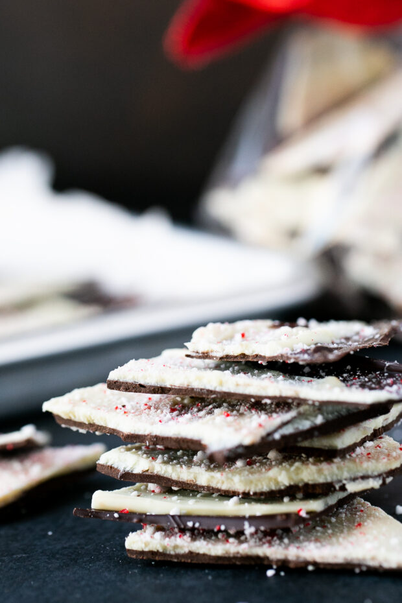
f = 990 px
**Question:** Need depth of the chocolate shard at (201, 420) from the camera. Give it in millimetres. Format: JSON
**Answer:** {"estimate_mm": 256}

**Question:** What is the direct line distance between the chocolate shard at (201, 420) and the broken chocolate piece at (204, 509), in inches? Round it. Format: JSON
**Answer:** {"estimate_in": 1}

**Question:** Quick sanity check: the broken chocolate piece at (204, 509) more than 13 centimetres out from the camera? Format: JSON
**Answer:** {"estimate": true}

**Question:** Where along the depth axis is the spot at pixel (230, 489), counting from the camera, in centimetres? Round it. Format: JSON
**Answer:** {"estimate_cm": 26}

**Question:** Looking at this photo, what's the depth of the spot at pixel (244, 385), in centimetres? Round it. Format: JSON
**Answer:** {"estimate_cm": 25}

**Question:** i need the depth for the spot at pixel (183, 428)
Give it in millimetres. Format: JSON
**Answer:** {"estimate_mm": 253}

